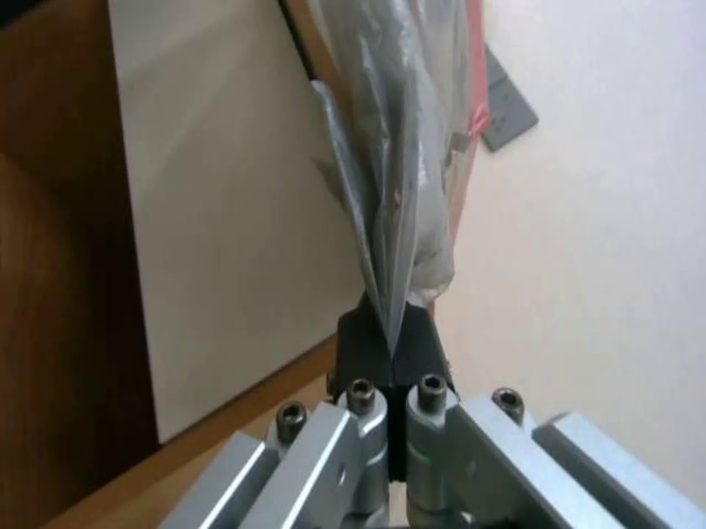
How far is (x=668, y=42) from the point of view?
589mm

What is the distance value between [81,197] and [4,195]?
100mm

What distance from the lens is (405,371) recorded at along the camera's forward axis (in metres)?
0.101

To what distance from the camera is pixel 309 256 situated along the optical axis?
0.678ft

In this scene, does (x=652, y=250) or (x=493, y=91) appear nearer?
(x=652, y=250)

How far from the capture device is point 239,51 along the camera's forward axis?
26.7 centimetres

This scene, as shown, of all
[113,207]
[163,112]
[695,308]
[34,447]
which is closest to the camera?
[163,112]

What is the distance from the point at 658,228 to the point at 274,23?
55.9 cm

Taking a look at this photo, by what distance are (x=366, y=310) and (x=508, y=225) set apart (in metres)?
0.489

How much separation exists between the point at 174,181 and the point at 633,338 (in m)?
0.557

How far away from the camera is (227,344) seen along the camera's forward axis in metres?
0.202

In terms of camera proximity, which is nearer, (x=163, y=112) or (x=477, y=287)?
(x=163, y=112)

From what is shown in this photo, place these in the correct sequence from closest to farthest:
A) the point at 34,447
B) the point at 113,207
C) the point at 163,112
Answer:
the point at 163,112
the point at 34,447
the point at 113,207

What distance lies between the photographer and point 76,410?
1.304ft

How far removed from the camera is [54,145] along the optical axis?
17.69 inches

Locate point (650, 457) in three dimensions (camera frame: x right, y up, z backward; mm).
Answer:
(359, -175, -425)

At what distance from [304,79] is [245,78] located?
47mm

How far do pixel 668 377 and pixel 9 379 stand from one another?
74.3 centimetres

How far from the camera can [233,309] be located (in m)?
0.208

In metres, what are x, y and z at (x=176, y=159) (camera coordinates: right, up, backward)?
(-0.126, 0.057, -0.251)

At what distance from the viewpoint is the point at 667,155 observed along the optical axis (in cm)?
53.4

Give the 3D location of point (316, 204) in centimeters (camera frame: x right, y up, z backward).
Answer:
(-2.2, 2.7, -21.4)
